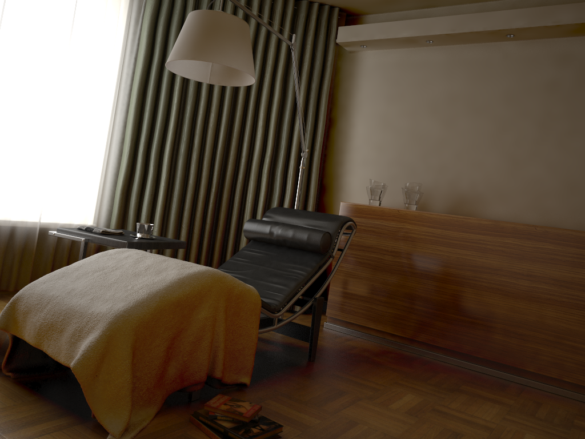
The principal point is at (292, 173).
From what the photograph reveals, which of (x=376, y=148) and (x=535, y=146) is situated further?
(x=376, y=148)

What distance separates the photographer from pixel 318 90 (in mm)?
4068

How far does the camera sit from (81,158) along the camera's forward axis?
11.6ft

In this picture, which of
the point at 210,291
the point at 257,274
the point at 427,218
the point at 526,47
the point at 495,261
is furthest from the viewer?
the point at 526,47

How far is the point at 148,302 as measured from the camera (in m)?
1.79

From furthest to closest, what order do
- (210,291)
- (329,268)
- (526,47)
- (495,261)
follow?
1. (329,268)
2. (526,47)
3. (495,261)
4. (210,291)

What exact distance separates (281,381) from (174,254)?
68.1 inches

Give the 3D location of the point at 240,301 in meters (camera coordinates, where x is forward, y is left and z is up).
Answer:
(2.18, 0.22, -0.55)

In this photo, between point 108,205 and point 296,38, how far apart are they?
1949 millimetres

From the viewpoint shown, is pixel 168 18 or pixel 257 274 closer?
pixel 257 274

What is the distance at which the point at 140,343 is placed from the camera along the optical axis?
5.73ft

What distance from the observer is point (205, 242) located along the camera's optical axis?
385 centimetres

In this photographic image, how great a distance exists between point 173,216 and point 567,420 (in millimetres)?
2709

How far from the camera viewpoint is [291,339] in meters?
3.11

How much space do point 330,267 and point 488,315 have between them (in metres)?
1.40

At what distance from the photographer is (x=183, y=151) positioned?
3795mm

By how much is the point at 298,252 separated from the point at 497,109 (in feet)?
5.80

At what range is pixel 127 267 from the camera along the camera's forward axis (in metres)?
2.07

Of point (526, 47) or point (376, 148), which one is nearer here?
point (526, 47)

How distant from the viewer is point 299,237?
9.38 ft

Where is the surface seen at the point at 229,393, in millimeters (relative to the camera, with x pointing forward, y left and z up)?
(2114, 262, -919)

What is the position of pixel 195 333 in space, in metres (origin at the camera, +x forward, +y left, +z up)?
(1.95, 0.37, -0.62)

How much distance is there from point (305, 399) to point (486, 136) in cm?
226
